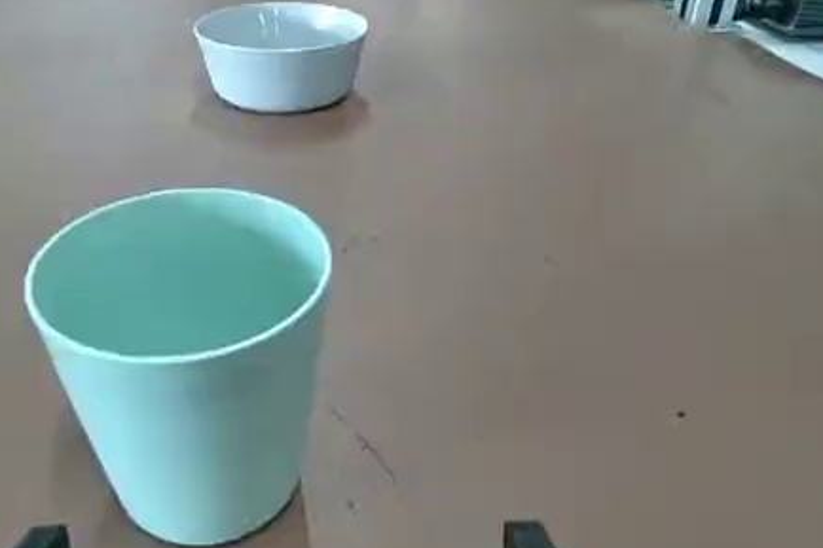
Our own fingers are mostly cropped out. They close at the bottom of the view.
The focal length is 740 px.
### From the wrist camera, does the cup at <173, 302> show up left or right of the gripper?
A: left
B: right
A

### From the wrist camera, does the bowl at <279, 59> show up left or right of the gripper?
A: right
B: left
B

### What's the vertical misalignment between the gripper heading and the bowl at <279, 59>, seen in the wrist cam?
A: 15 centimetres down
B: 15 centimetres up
B

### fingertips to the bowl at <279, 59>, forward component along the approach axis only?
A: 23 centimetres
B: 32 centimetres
B

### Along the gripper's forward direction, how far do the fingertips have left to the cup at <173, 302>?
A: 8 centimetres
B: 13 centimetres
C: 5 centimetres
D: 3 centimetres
A

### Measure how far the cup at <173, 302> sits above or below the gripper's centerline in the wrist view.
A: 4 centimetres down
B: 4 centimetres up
B

